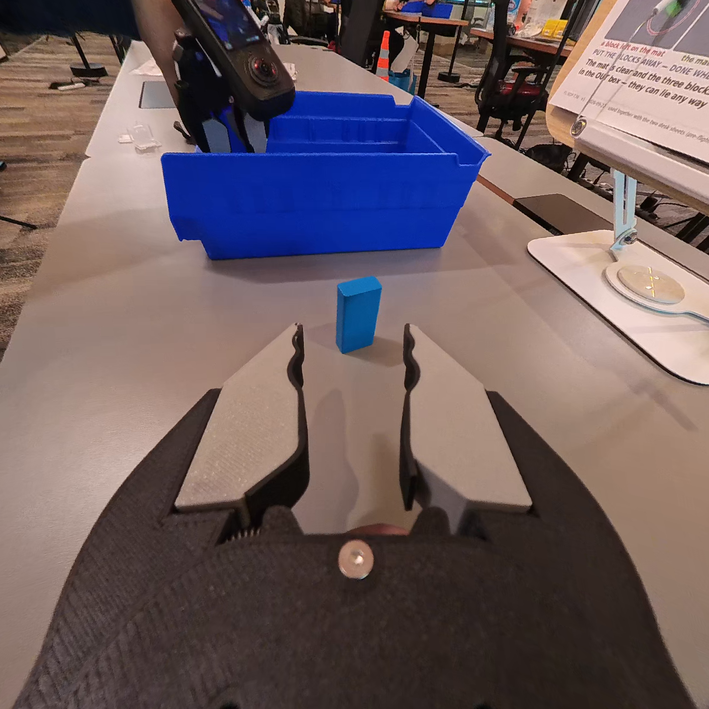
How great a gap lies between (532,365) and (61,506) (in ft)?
1.101

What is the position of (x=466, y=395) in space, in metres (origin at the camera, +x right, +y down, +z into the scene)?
(0.034, 0.013, 0.090)

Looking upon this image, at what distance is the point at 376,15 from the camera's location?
5.202 ft

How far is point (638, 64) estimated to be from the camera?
0.234 metres

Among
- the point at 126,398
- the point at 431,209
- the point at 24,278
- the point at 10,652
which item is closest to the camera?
the point at 10,652

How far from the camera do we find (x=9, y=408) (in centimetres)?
19.9

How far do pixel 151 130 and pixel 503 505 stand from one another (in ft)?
2.503

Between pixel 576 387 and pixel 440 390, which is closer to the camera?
pixel 440 390

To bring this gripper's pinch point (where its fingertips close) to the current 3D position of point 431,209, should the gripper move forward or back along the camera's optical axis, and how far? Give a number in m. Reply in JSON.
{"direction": "forward", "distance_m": 0.156}

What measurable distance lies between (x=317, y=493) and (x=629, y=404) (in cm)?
24.9

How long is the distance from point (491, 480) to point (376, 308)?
0.170m

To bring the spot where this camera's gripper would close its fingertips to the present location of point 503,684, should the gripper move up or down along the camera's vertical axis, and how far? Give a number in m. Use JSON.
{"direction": "down", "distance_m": 0.057}

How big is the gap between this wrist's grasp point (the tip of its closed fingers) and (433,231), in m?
0.239

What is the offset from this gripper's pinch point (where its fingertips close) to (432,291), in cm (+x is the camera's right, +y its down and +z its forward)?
(8.0, -5.0, 15.4)

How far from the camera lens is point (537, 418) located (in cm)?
22.1

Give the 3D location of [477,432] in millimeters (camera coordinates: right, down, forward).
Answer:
(32, 21, 78)

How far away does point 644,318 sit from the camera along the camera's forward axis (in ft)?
0.972

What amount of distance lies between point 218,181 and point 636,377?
1.273 ft

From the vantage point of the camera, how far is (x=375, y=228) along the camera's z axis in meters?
0.312

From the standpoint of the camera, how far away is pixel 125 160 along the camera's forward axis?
45.2 cm

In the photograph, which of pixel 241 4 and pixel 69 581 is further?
pixel 241 4

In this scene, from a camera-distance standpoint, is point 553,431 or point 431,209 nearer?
point 553,431

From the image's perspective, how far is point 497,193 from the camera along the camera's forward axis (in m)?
0.482

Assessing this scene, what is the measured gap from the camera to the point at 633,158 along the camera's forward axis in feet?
0.739

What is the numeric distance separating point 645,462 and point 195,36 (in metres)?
0.460

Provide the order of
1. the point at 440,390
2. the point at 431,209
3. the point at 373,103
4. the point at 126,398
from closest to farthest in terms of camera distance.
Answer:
the point at 440,390, the point at 126,398, the point at 431,209, the point at 373,103

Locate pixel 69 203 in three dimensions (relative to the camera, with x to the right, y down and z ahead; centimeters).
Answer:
(-35.1, -18.5, 36.6)
